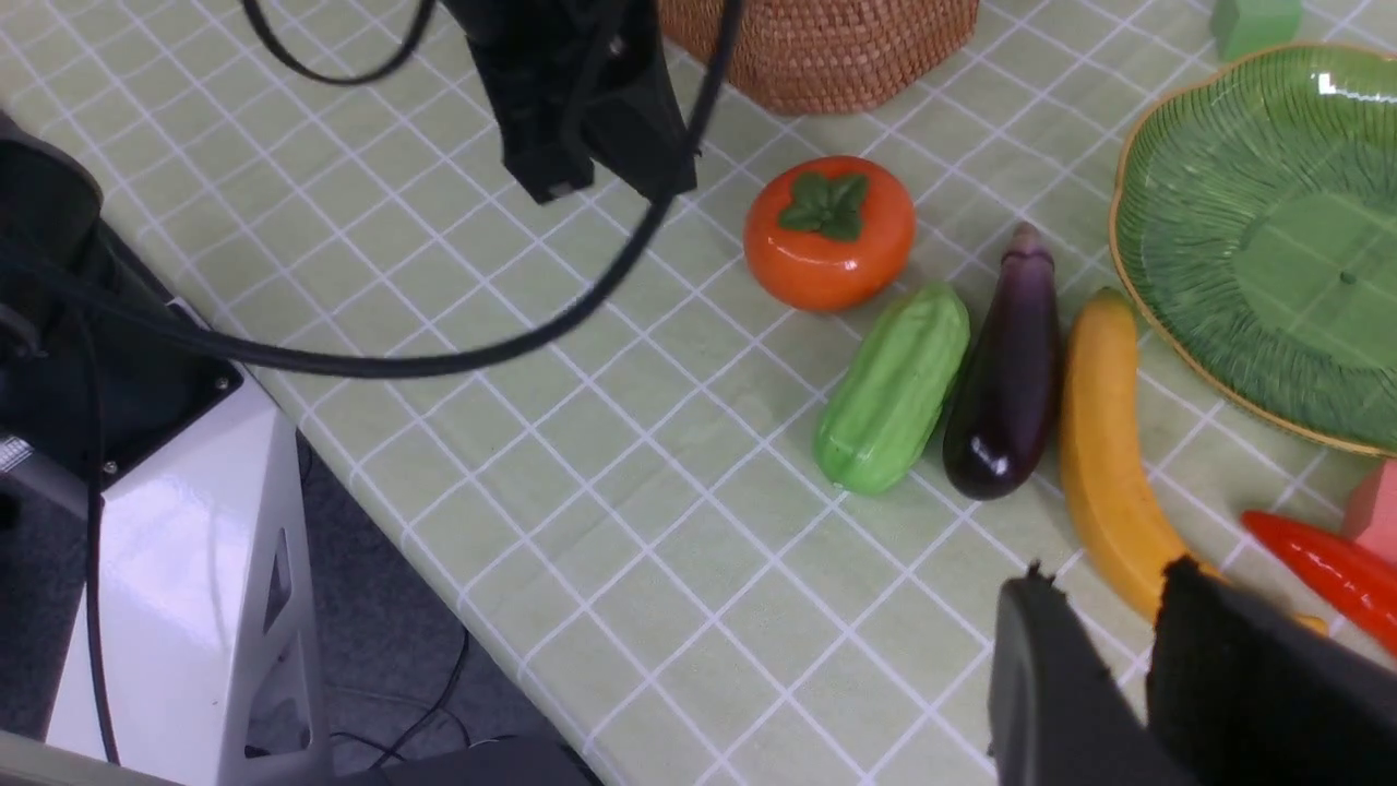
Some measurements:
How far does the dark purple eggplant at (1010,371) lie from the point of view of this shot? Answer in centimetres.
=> Approximately 46.3 centimetres.
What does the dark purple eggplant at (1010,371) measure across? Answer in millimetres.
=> Approximately 44 millimetres.
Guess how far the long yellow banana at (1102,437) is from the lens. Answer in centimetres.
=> Approximately 44.5 centimetres.
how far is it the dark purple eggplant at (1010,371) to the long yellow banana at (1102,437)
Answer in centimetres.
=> Approximately 5.0 centimetres.
